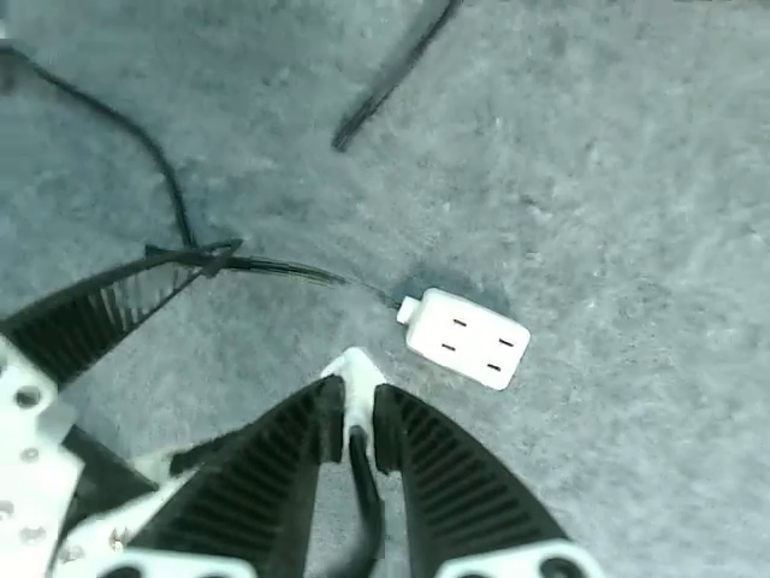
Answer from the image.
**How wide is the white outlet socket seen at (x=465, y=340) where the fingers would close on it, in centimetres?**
around 3.0 centimetres

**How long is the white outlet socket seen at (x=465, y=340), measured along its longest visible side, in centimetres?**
around 5.6 centimetres

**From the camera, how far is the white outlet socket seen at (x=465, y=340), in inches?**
around 9.1 inches

